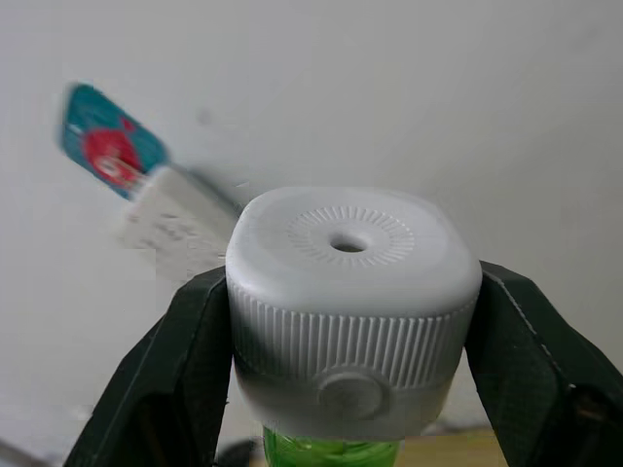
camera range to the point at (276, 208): 10 cm.
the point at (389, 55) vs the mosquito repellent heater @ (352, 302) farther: The point at (389, 55).
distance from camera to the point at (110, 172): 28 cm.
